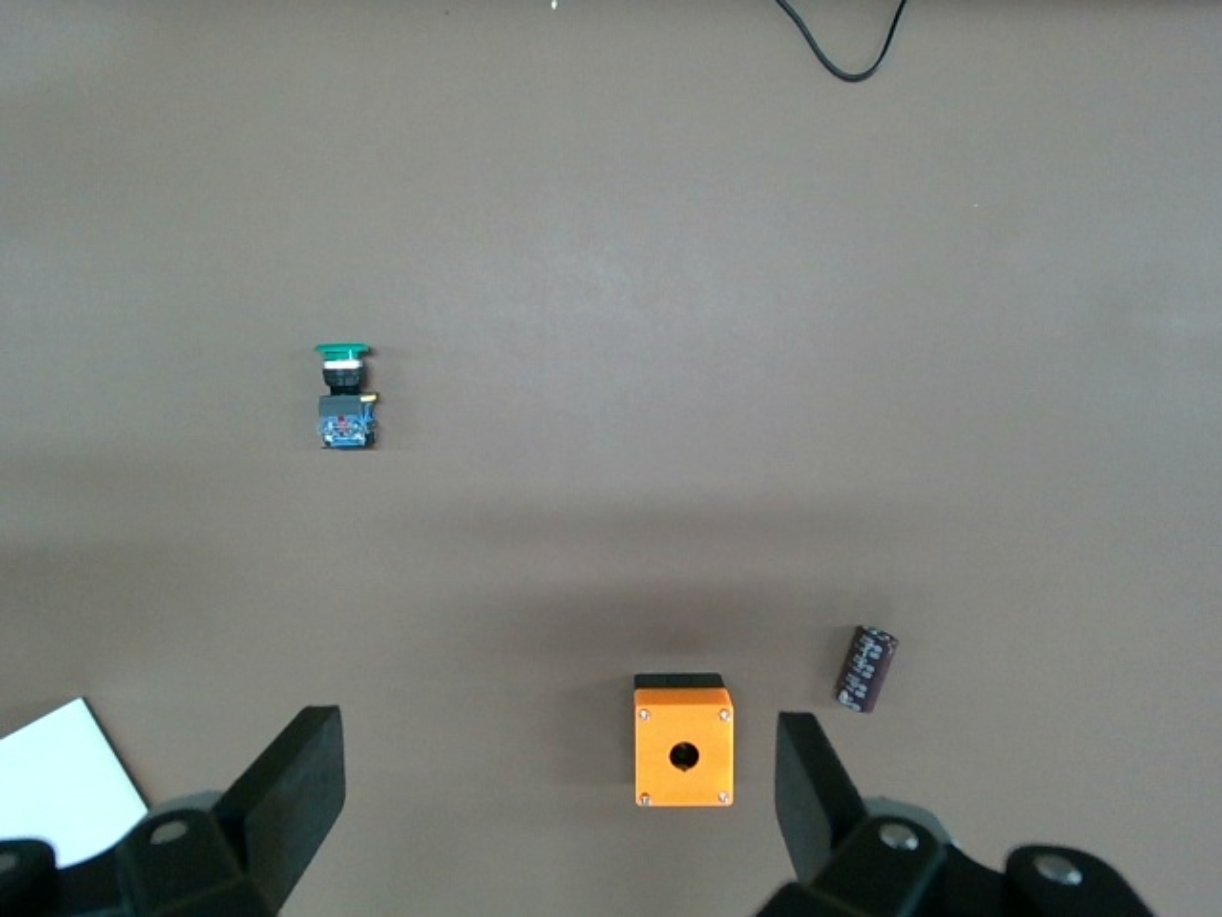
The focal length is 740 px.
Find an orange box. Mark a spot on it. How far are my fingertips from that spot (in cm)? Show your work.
Where the fingertips would meet: at (567, 730), depth: about 16.4 cm
Orange box: at (684, 711), depth: about 53.9 cm
Forward = object depth - fingertip depth = 53.9 - 16.4 = 37.5 cm
Right of the fingertips: about 6.1 cm
Down from the fingertips: about 12.3 cm
Straight-line distance = sqrt(forward^2 + right^2 + down^2) = sqrt(37.5^2 + 6.1^2 + 12.3^2) = 39.9 cm
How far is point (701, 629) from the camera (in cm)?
59.5
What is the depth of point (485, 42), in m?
0.552
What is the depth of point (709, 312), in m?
0.570
